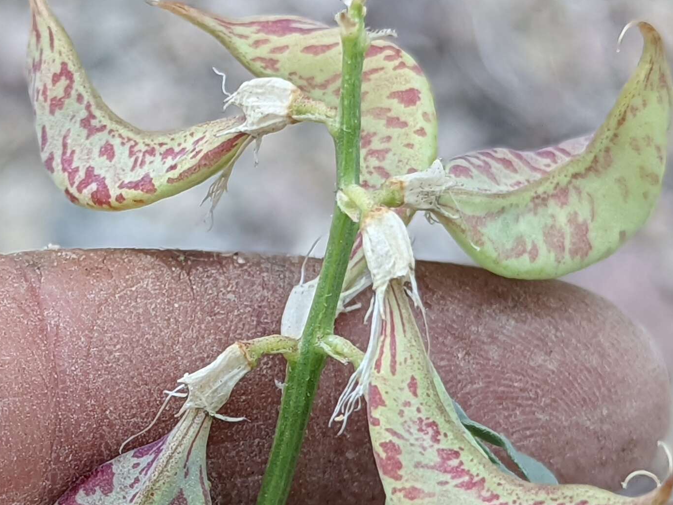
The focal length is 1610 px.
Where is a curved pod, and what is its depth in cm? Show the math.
Position in the image: (566, 185)
Edges: (470, 255), (672, 108)
Apparent size = sqrt((672 - 470)^2 + (255 - 108)^2) = 250 px
Actual size ≈ 1.7 cm
Distance from the camera = focal length * actual size / apparent size = 1610 * 1.7 / 250 = 10.9 cm
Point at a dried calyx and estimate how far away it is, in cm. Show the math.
Position in the image: (382, 275)
Edges: (341, 429), (395, 213)
Apparent size = sqrt((395 - 341)^2 + (429 - 213)^2) = 223 px
Actual size ≈ 1.2 cm
Distance from the camera = focal length * actual size / apparent size = 1610 * 1.2 / 223 = 8.7 cm
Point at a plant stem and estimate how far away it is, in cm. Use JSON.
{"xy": [318, 308], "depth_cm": 9.4}
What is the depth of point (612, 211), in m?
0.108
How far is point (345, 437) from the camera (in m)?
0.110
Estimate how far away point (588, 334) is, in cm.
11.8
